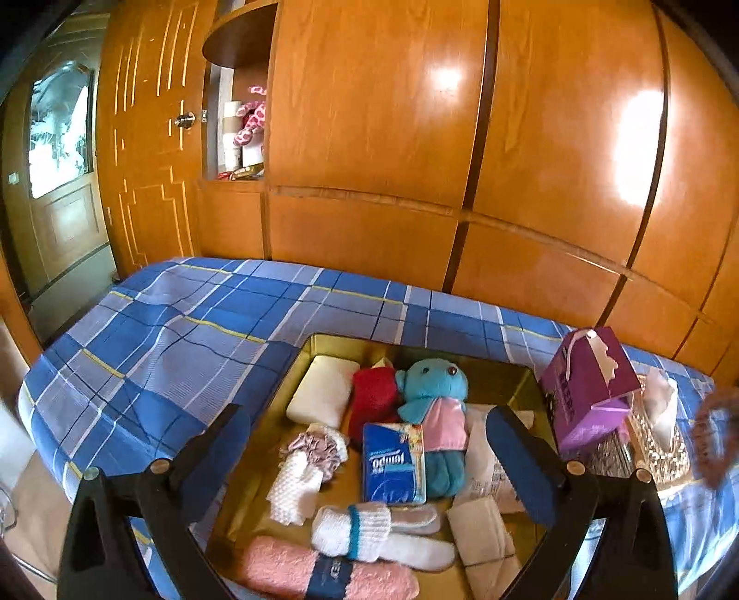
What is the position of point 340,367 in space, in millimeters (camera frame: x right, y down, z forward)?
(-32, 54, 334)

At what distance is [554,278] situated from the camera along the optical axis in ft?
1.531

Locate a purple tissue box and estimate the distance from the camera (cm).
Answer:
(587, 393), 19.1 cm

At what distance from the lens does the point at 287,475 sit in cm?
19.6

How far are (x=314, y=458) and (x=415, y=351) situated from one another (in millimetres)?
169

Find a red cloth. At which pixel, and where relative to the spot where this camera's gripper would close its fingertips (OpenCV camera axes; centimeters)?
[372,397], offset (0.6, 4.3, 15.4)

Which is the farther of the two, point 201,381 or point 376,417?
point 201,381

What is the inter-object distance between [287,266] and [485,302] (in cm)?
40.9

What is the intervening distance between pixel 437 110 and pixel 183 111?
1.040 metres

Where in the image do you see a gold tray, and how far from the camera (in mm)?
[490,369], 318 mm

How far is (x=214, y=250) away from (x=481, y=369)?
64.9 centimetres

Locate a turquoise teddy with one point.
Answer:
[434, 393]

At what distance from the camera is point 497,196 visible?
41.7 centimetres

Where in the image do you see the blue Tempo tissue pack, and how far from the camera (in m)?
(393, 464), 0.217 m

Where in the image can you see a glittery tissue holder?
[661, 443]

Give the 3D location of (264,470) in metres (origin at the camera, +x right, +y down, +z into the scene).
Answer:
(-0.097, 0.140, 0.229)

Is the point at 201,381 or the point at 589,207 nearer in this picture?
the point at 201,381

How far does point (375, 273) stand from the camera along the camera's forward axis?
56.1cm

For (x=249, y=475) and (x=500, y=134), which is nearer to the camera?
(x=249, y=475)

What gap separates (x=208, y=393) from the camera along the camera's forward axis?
0.966 ft

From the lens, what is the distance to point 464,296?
542mm

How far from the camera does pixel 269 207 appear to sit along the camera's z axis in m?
0.525

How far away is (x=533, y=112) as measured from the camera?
30.9cm
